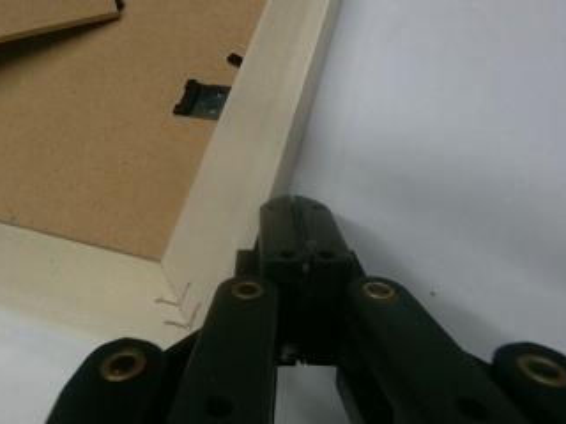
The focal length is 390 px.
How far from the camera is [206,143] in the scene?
13.7 centimetres

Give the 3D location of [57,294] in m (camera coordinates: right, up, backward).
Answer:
(-0.063, -0.023, -0.102)

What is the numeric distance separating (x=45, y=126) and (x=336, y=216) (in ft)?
0.43

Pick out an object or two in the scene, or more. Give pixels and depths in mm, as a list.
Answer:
- small metal clip [200,98]: 151 mm

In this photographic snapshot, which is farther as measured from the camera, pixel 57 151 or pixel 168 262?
pixel 57 151

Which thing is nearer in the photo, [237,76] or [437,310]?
[437,310]

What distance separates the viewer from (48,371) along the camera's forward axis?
9.1cm

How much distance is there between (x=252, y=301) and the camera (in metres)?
0.07

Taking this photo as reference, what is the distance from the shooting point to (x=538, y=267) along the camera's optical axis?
0.11 m

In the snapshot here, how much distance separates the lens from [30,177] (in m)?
0.14

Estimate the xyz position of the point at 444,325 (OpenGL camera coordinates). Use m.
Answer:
(0.041, -0.029, -0.102)

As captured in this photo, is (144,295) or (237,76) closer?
(144,295)

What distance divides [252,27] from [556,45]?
11.2 centimetres

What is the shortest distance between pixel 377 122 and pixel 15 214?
0.434 ft

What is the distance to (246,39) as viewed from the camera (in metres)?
0.16

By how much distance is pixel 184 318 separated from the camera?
0.09 meters

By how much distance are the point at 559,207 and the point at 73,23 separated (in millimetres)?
205

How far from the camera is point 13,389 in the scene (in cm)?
9.4
